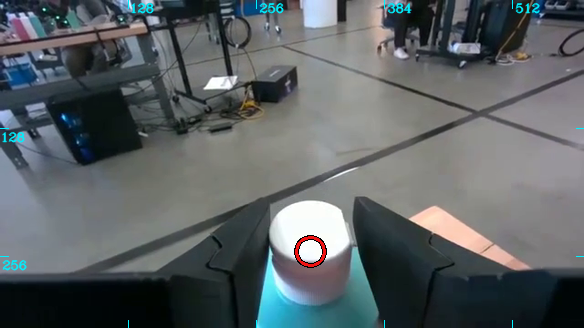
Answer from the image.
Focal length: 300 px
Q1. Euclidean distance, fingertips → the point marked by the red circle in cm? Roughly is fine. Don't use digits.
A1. Two centimetres.

